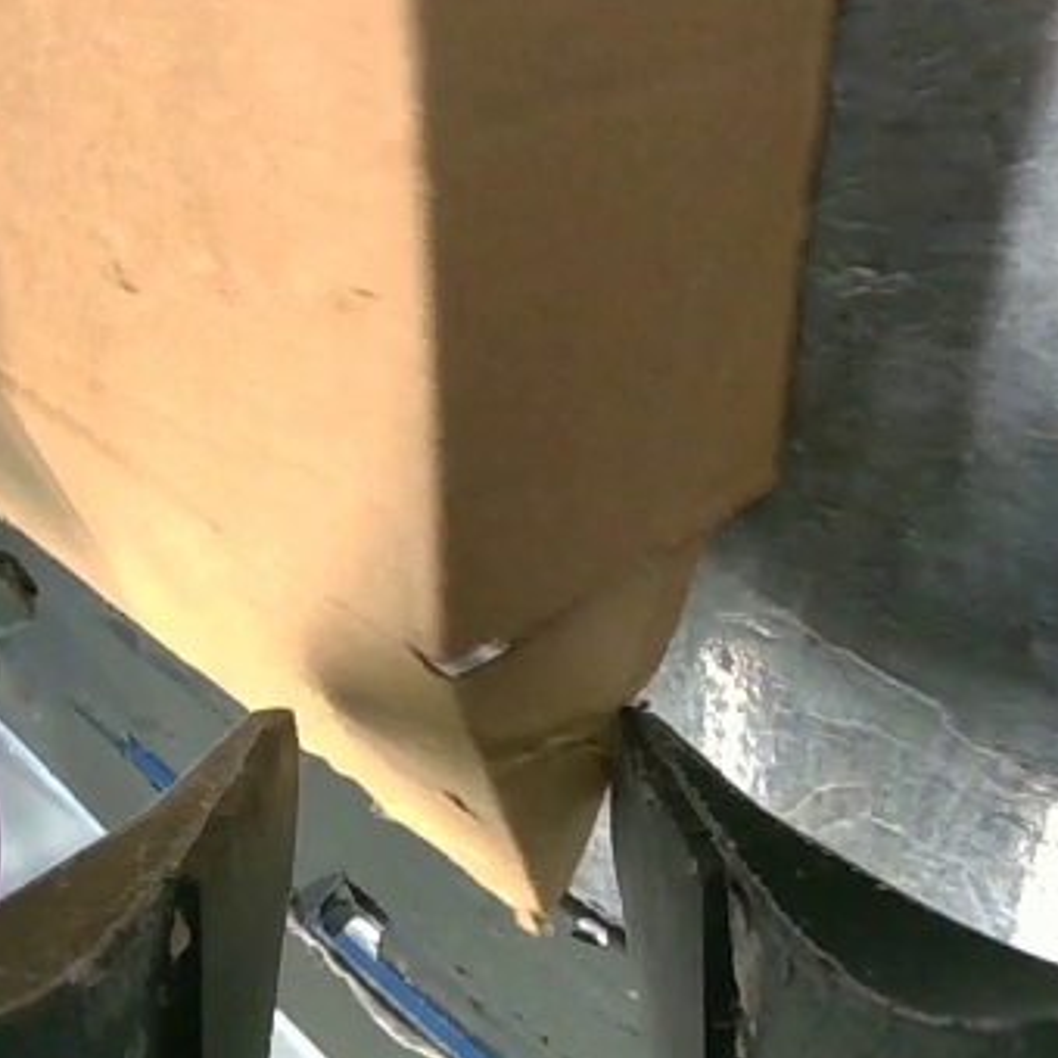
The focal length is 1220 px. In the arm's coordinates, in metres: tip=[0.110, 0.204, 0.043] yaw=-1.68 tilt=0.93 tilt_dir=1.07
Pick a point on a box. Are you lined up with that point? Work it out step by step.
Box: at (309, 213)
Going straight down, the gripper lands at: (449, 739)
Offset right in the image ≈ 0.007 m (as if seen from straight overhead; perspective puts the point's pixel left of the landing spot)
Offset up in the image ≈ 0.069 m
Image right, in the arm's axes = (cos(yaw), sin(yaw)) = (cos(-1.68), sin(-1.68)) = (-0.109, -0.994)
Image up, in the arm's axes = (-sin(yaw), cos(yaw)) = (0.994, -0.109)
Move = offset right × image right + offset up × image up = 0.007 × (-0.109, -0.994) + 0.069 × (0.994, -0.109) = (0.068, -0.014) m
Goal = tip + move = (0.110, 0.204) + (0.068, -0.014) = (0.178, 0.190) m
Distance to move = √(0.068² + (-0.014)²) = 0.069 m
Lined up (within 0.02 m)? 0.069 ≥ 0.02, so no
